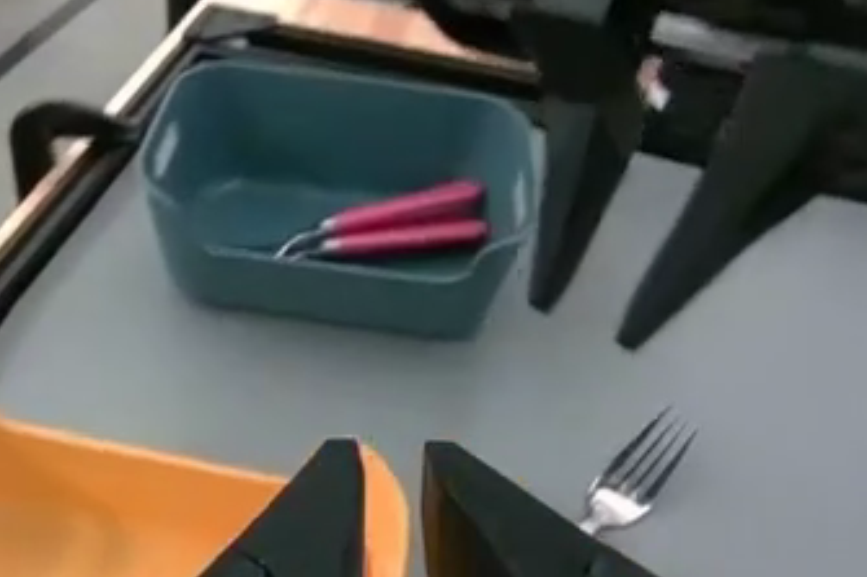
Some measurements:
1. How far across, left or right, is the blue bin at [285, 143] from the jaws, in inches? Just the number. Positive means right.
-1.2
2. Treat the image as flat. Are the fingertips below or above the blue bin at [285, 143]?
below
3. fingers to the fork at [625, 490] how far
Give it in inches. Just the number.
12.4
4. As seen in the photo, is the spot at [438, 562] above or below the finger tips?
below
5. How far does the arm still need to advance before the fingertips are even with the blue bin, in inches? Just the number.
17.0
